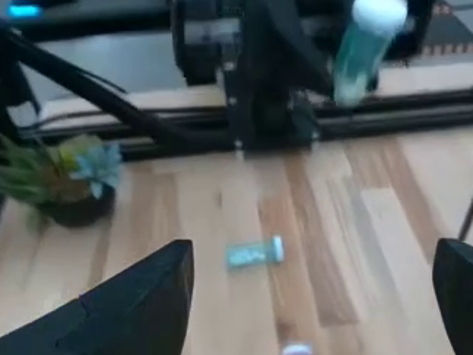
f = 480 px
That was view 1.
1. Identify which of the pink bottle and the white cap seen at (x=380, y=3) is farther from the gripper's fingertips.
pink bottle
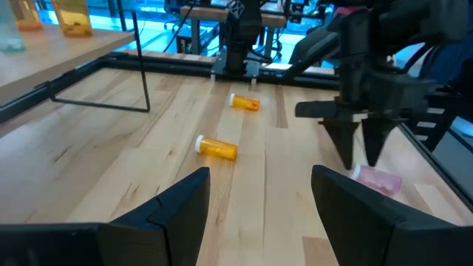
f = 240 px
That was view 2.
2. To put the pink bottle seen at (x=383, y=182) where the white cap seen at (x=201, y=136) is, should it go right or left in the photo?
left
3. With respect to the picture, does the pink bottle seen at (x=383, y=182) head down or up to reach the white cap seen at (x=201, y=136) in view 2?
up
